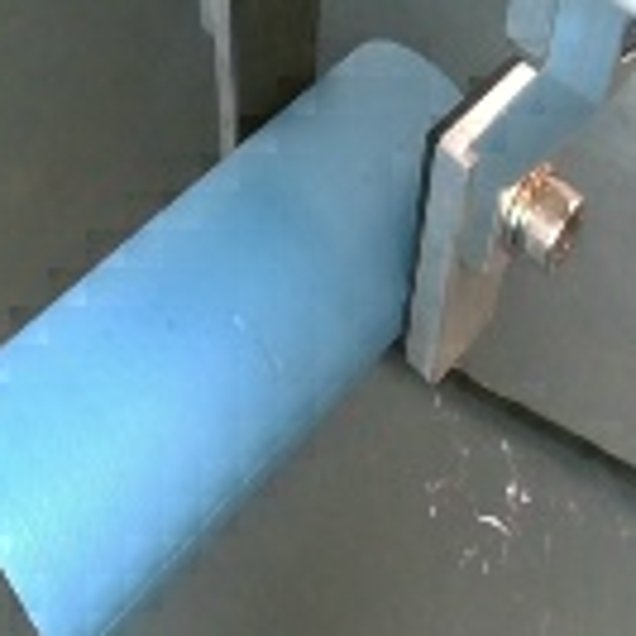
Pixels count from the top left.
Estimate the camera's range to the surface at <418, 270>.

approx. 0.134 m

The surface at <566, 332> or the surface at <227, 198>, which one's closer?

the surface at <227, 198>

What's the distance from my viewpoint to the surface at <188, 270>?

approx. 0.131 m

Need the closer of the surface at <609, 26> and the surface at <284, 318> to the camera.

the surface at <609, 26>

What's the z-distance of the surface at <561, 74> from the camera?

approx. 0.113 m

